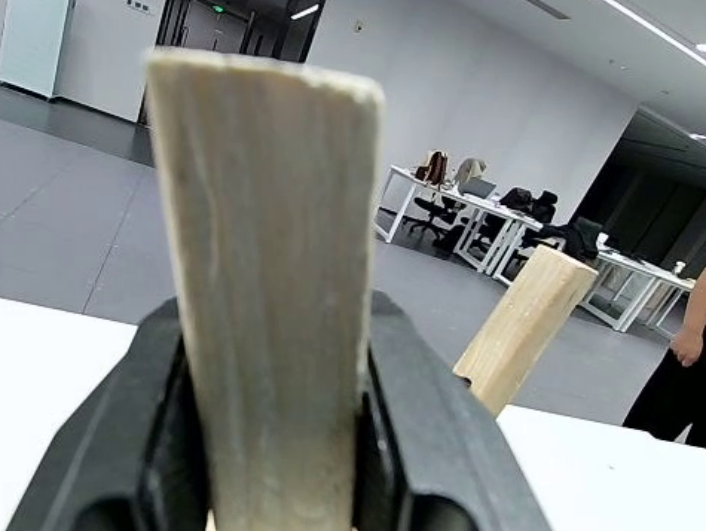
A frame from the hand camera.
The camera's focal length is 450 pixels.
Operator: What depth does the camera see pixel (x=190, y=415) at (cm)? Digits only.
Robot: 6.2
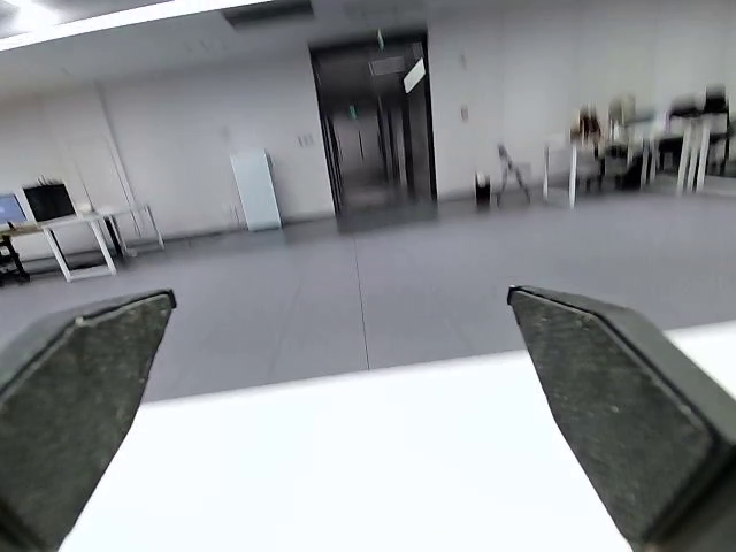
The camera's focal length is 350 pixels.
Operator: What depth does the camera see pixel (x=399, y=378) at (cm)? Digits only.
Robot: 40.2
